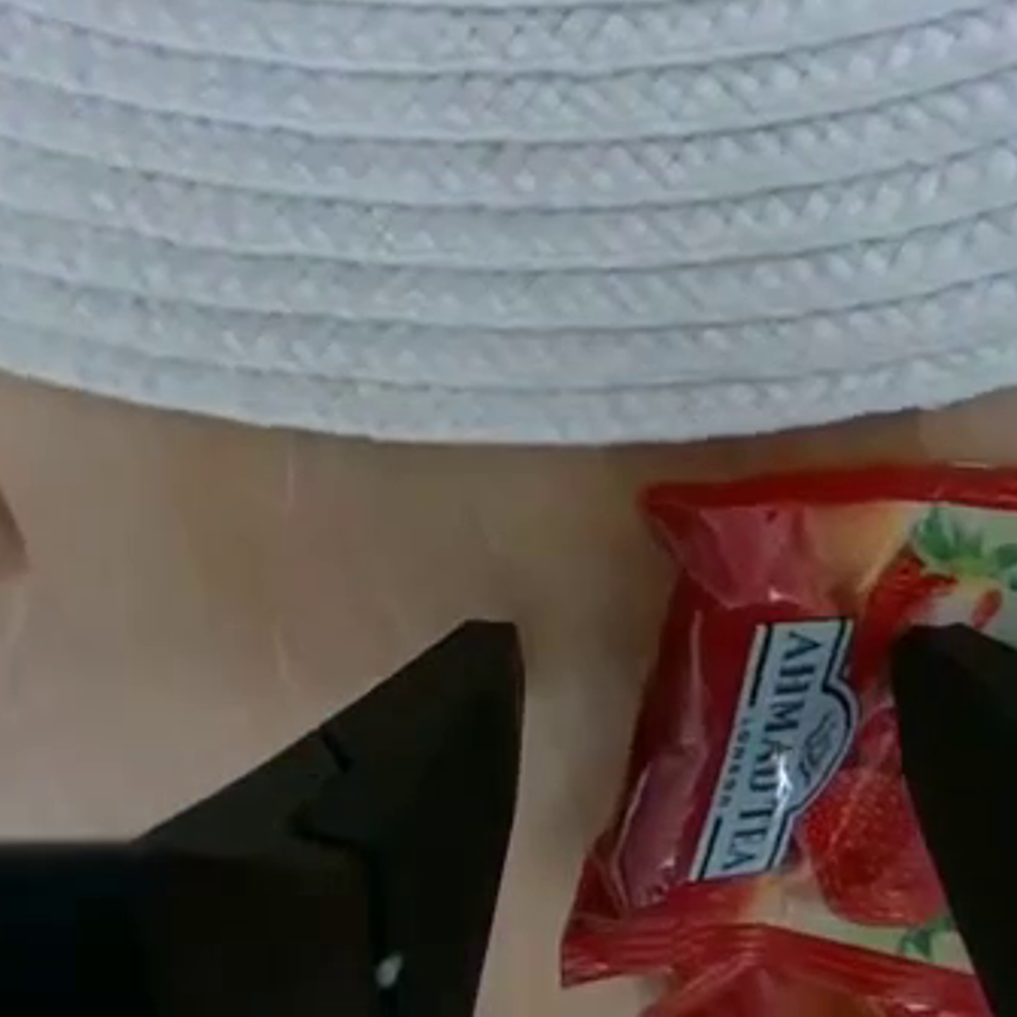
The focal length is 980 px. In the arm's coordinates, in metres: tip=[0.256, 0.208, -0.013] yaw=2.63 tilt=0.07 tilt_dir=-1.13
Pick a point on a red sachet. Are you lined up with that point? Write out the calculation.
Red sachet: pixel (854, 830)
Going straight down, the gripper lands at: (711, 642)
Gap right in the image: about 0.014 m
Gap up in the image: about -0.013 m
Image right, in the arm's axes = (cos(yaw), sin(yaw)) = (cos(2.63), sin(2.63)) = (-0.872, 0.490)
Image up, in the arm's axes = (-sin(yaw), cos(yaw)) = (-0.490, -0.872)
Move = gap right * image right + gap up * image up = 0.014 * (-0.872, 0.490) + (-0.013) * (-0.490, -0.872) = (-0.006, 0.018) m
Goal = tip + move = (0.256, 0.208) + (-0.006, 0.018) = (0.250, 0.226) m
Distance to move = sqrt((-0.006)^2 + 0.018^2) = 0.019 m
Lined up (within 0.02 m)? 0.019 < 0.02, so yes
